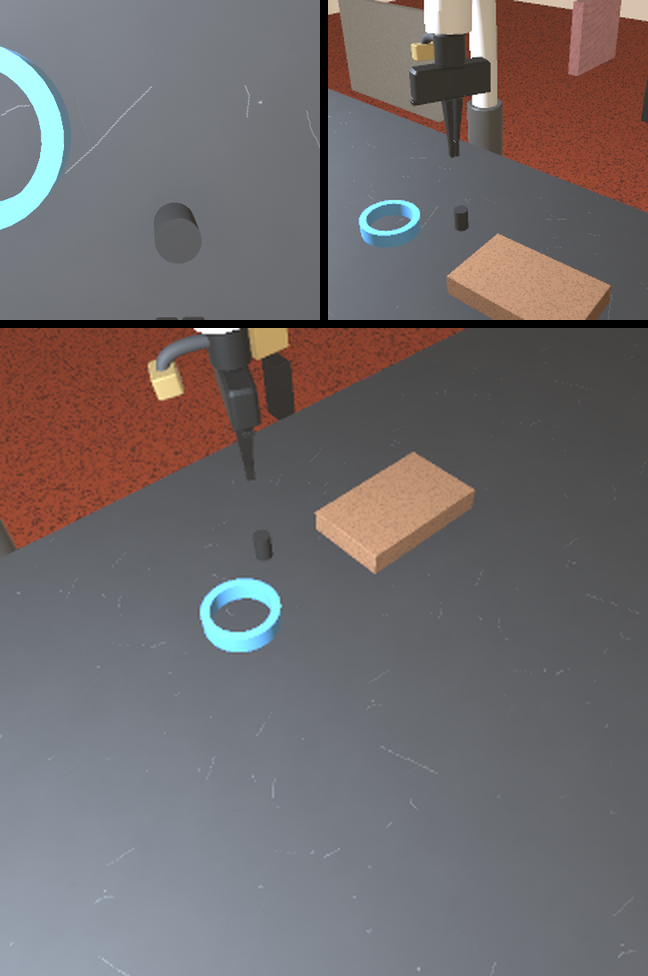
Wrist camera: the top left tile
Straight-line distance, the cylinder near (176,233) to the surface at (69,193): 2.7 in.
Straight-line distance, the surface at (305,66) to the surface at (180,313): 6.1 in.
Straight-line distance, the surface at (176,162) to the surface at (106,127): 1.7 in.
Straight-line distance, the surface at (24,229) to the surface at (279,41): 6.8 in.
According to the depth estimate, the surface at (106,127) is 10.5 in from the camera.
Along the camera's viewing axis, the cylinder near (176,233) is 9.4 in out.
